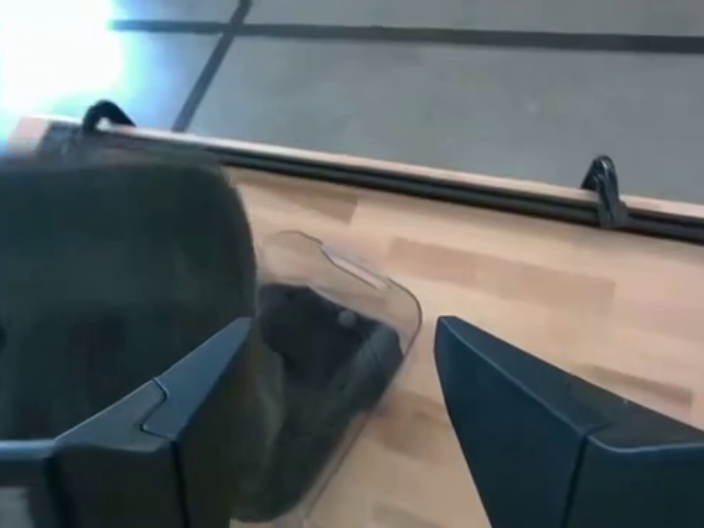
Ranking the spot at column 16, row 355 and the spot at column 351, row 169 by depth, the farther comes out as the spot at column 351, row 169.
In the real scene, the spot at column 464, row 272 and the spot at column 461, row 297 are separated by 2.8 centimetres, point to point.
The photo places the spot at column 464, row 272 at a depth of 51.9 centimetres.
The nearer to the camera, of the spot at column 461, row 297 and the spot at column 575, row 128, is the spot at column 461, row 297.
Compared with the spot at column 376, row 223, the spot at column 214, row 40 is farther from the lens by 156.7 centimetres.
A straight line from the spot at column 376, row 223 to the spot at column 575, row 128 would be 125.4 centimetres long.
